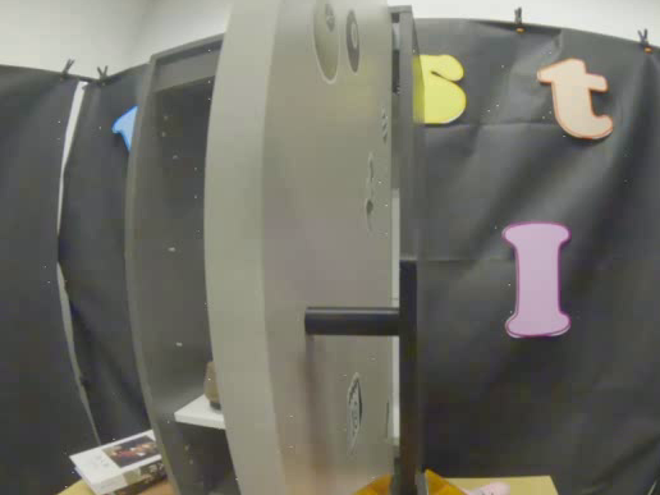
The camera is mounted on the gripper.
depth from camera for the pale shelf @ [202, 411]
The pale shelf @ [202, 411] sits about 58.2 cm away.
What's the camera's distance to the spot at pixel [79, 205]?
Around 119.4 cm.
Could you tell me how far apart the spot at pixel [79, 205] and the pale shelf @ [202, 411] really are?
That's roughly 100.8 cm.
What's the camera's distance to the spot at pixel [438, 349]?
It's roughly 92.8 cm from the lens.
